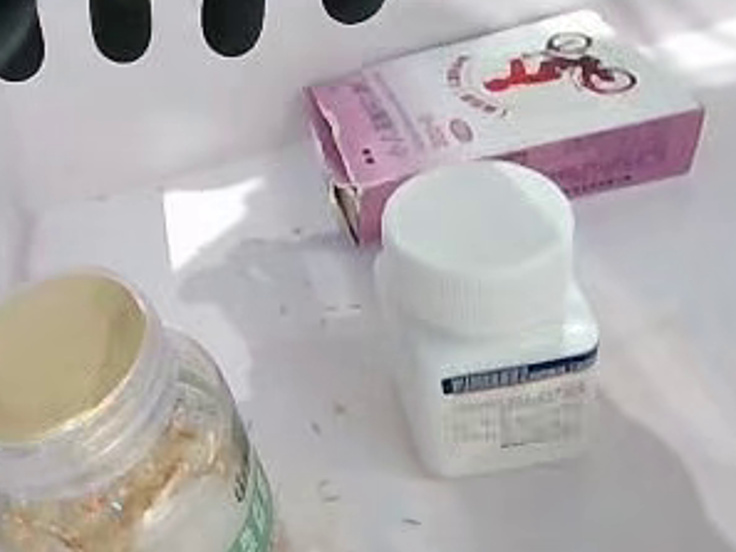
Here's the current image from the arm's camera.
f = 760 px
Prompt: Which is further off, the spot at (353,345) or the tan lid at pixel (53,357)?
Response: spot at (353,345)

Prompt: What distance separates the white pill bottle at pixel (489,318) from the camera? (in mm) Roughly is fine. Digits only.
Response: 163

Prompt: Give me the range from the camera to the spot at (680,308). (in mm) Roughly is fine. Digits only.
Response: 232

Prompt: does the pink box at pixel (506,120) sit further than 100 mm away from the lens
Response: Yes

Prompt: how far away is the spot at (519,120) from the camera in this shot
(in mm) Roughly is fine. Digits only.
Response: 257

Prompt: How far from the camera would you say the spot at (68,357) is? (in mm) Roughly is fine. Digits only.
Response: 124

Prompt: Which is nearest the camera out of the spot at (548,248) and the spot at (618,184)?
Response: spot at (548,248)

